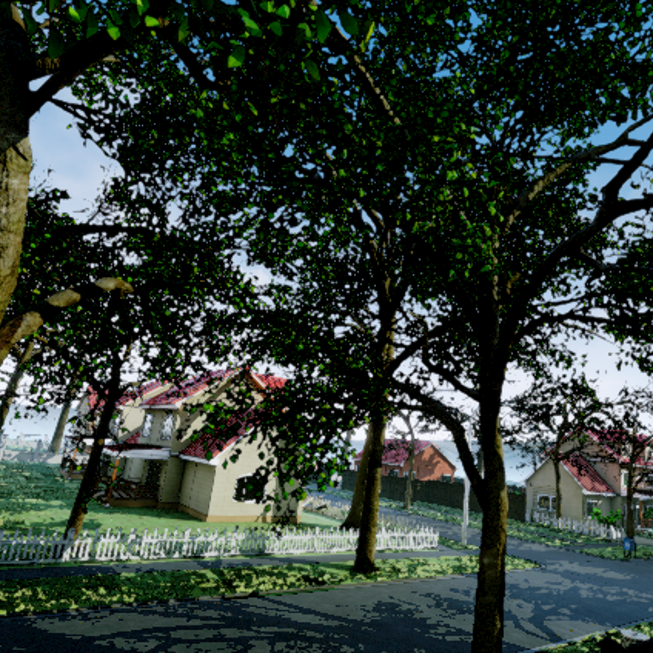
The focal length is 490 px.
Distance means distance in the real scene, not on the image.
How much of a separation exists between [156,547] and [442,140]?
18.2m

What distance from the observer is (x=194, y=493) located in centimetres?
2993

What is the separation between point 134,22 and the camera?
3113mm

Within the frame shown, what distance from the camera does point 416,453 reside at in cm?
6358

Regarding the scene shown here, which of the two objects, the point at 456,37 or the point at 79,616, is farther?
the point at 79,616

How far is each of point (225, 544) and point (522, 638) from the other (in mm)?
13131

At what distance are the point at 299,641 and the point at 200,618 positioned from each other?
9.64 feet

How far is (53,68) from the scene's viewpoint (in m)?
6.18

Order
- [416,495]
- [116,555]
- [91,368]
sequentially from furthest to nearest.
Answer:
[416,495] → [116,555] → [91,368]

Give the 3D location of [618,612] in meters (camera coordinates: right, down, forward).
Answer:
(11.00, 10.74, 17.41)

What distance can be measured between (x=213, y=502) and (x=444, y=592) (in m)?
14.4

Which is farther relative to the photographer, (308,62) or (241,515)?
(241,515)

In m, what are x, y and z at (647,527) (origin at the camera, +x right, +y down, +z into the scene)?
(30.02, 18.77, 43.03)

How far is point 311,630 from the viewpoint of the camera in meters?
13.3

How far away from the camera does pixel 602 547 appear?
33095 millimetres

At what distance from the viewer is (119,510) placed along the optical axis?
1144 inches

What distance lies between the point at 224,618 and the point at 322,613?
9.60 feet

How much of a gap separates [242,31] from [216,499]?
25.4m

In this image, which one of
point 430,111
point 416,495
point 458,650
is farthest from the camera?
point 416,495

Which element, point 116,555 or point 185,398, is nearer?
point 116,555

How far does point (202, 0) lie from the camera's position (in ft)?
9.34

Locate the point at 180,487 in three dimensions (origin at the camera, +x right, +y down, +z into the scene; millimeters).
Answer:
(-8995, 10229, 32072)

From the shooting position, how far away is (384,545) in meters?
24.8
